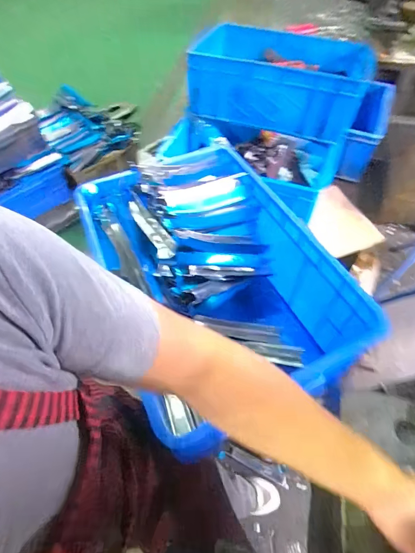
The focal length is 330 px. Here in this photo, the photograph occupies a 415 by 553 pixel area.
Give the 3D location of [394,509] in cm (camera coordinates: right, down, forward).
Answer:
(16.0, 19.9, 30.0)

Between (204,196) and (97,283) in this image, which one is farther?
(204,196)

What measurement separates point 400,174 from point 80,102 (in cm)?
158.8

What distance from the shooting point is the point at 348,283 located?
52.9 cm

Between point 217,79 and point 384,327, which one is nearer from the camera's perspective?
point 384,327

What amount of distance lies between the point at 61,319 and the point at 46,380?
39 mm

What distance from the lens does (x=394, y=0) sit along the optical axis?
1077 mm

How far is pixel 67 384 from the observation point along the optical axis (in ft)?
0.795

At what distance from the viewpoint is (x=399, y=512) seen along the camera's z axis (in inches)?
11.83

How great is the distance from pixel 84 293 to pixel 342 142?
0.954 metres

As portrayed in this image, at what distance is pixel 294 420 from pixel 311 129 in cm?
83.1

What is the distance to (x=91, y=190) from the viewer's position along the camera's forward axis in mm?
641

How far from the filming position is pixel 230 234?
2.243 ft

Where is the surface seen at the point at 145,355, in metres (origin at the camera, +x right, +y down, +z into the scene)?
(-0.049, 0.061, 0.258)

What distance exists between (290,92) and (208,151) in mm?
312

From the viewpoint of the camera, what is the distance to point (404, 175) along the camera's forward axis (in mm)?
1384

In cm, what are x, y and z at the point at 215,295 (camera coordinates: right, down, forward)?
(1.6, 3.7, 67.5)

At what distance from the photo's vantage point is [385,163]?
4.023 feet

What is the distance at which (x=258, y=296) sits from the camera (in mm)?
693

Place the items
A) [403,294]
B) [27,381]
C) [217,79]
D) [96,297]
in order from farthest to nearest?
1. [403,294]
2. [217,79]
3. [96,297]
4. [27,381]

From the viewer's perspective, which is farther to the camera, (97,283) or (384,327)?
(384,327)

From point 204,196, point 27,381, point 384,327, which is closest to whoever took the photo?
point 27,381

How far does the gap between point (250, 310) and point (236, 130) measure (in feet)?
1.888
